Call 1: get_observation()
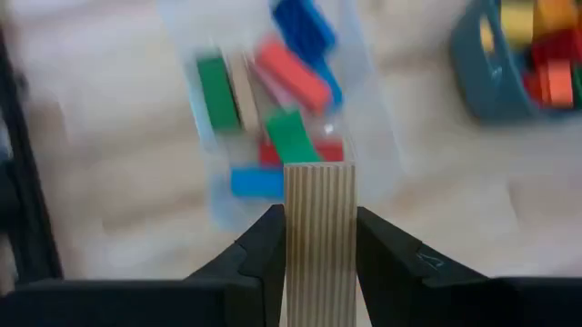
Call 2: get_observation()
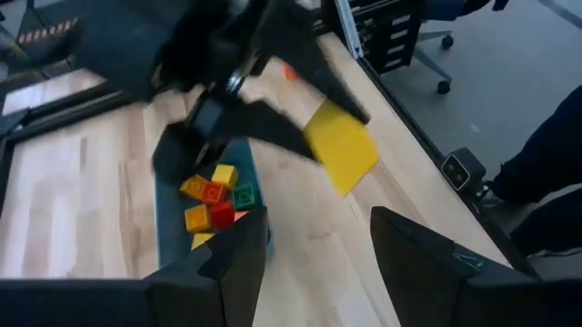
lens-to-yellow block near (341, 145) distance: 0.159 metres
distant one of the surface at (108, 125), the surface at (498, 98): the surface at (498, 98)
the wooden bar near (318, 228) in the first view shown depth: 0.100 metres
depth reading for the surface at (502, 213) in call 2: 1.175 metres
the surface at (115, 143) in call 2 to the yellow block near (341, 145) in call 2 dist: 0.564 metres
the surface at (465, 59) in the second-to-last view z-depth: 0.268 metres
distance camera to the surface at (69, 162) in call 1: 0.277 metres
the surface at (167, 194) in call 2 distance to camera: 0.441 metres
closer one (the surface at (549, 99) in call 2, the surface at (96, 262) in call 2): the surface at (96, 262) in call 2
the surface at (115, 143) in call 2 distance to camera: 0.578 metres
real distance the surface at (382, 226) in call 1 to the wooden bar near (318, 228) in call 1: 0.022 metres
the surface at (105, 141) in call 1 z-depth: 0.279 metres
